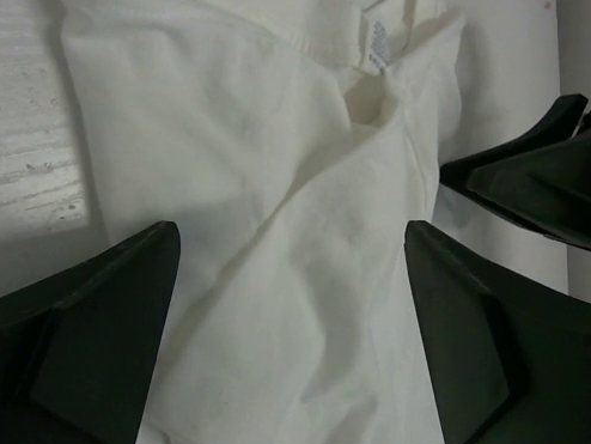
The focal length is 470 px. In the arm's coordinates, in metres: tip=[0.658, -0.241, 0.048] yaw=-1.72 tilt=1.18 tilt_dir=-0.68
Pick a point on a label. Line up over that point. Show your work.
Label: pixel (377, 35)
Going straight down, the gripper lands at: (225, 226)
Error right in the image: about 0.094 m
Error up in the image: about 0.093 m
Image right, in the arm's axes = (cos(yaw), sin(yaw)) = (cos(-1.72), sin(-1.72)) = (-0.149, -0.989)
Image up, in the arm's axes = (-sin(yaw), cos(yaw)) = (0.989, -0.149)
Move = error right * image right + error up * image up = 0.094 * (-0.149, -0.989) + 0.093 * (0.989, -0.149) = (0.078, -0.107) m
Goal = tip + move = (0.658, -0.241) + (0.078, -0.107) = (0.736, -0.348) m
Distance to move = sqrt(0.078^2 + (-0.107)^2) = 0.132 m
Lined up already (within 0.02 m)? 0.132 >= 0.02, so no
